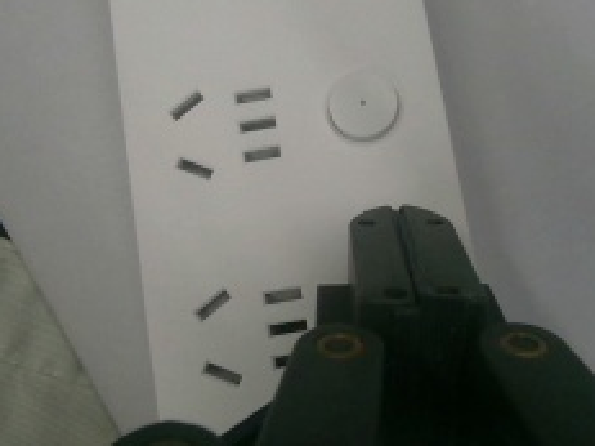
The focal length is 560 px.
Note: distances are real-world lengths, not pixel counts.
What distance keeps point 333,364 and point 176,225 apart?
61 mm

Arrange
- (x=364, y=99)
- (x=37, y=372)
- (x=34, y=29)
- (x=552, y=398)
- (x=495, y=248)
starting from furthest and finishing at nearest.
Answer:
(x=37, y=372) > (x=34, y=29) > (x=495, y=248) > (x=364, y=99) > (x=552, y=398)

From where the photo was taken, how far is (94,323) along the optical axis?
0.148 meters

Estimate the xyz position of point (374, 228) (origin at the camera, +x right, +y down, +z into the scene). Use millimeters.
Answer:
(12, 1, 89)

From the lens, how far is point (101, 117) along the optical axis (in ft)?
0.505

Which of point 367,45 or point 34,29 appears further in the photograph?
point 34,29

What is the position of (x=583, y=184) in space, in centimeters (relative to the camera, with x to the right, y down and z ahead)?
(7.3, -1.0, 13.7)

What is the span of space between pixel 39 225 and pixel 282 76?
3.15 inches

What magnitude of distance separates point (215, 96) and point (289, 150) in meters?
0.020

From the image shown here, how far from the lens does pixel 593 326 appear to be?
133 mm

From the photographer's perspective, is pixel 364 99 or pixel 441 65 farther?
pixel 441 65

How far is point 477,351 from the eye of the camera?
0.068 m

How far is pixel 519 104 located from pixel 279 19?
0.218 feet

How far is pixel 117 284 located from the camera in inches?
5.83

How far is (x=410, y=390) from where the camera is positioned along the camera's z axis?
0.239 ft

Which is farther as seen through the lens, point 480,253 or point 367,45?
point 480,253

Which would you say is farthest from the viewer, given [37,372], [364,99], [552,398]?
[37,372]

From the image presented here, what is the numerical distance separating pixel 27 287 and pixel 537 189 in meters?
0.172

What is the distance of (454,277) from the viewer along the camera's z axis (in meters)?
0.075

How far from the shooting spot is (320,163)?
0.115 metres

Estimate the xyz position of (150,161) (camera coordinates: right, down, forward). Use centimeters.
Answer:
(-3.0, -1.3, 11.9)

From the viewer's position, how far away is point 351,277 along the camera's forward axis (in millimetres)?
87
